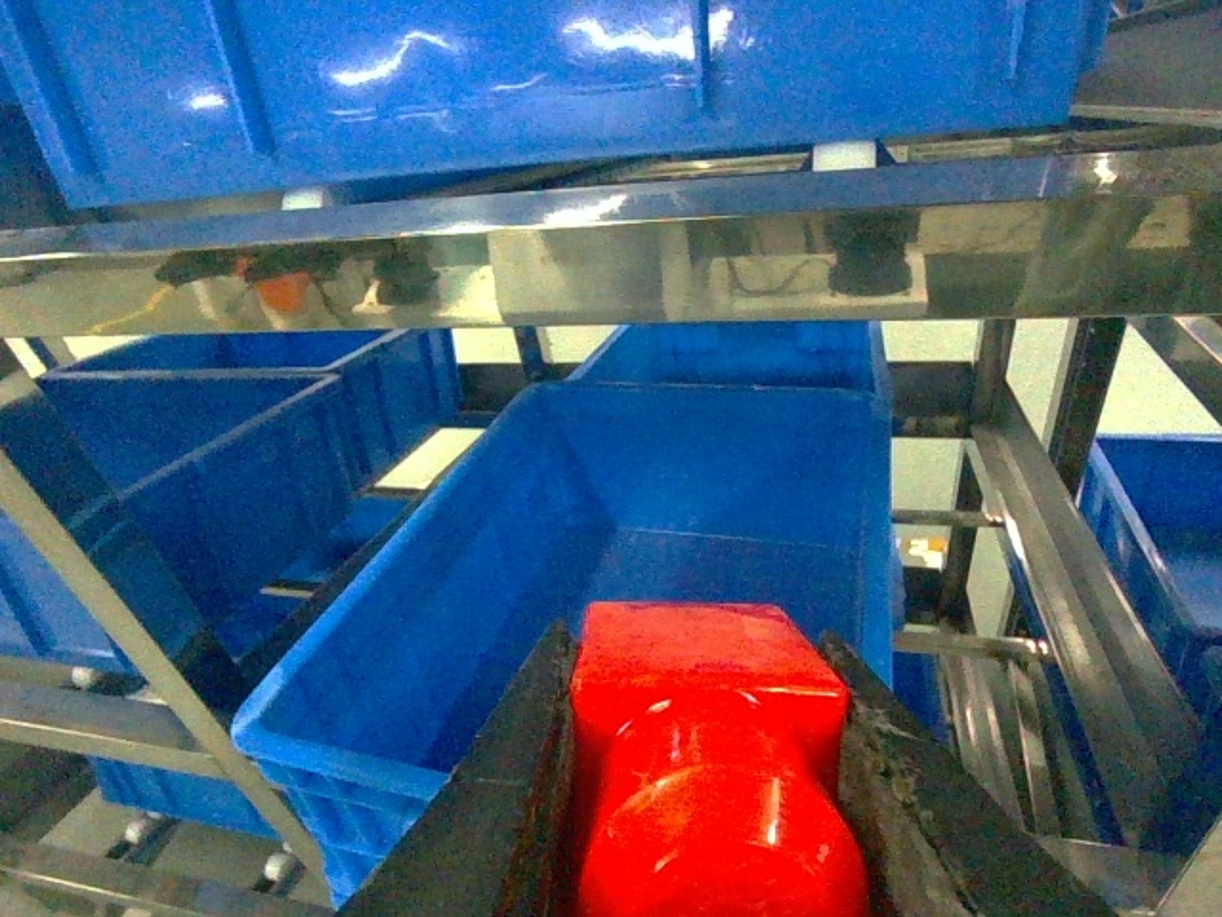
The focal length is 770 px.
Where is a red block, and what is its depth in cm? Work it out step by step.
Location: (711, 711)
Edges: (577, 760), (837, 760)
Apparent size = 837 - 577 = 260 px
Physical size ≈ 2.8 cm
Depth = focal length × physical size / apparent size = 770 × 2.8 / 260 = 8.3 cm
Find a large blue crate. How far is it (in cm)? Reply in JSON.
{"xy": [604, 491], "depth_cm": 78.1}
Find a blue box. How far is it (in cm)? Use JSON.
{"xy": [1138, 524], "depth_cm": 95.3}
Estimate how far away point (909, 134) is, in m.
0.27
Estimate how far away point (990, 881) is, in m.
0.06
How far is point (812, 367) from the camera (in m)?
1.09
